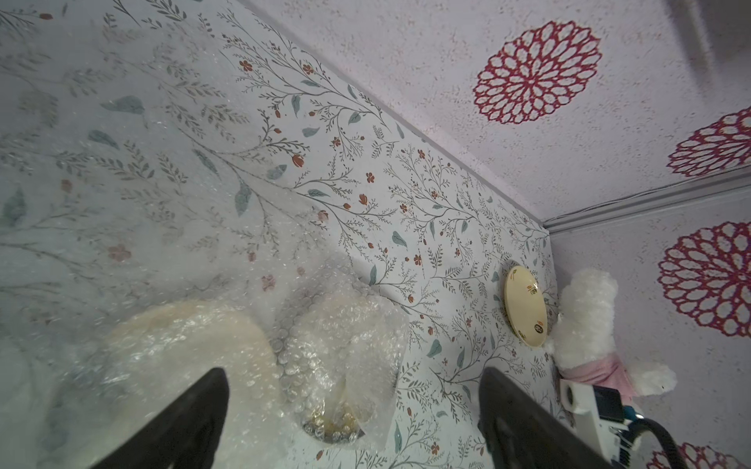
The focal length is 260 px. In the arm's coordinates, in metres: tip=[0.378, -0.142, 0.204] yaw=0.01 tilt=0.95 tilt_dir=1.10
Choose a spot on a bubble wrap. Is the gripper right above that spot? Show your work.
Bubble wrap: pixel (340, 334)
Spot straight below the gripper: (245, 349)
Error right in the image ≈ 0.102 m
Error up in the image ≈ 0.012 m
Image right, in the arm's axes = (cos(yaw), sin(yaw)) = (cos(0.01), sin(0.01)) = (1.000, 0.010)
Image up, in the arm's axes = (-sin(yaw), cos(yaw)) = (-0.010, 1.000)
Move = error right × image right + error up × image up = 0.102 × (1.000, 0.010) + 0.012 × (-0.010, 1.000) = (0.102, 0.013) m
New position = tip + move = (0.378, -0.142) + (0.102, 0.013) = (0.480, -0.129) m
Distance to move = √(0.102² + 0.013²) = 0.103 m
Lined up (within 0.02 m)? 0.103 ≥ 0.02, so no
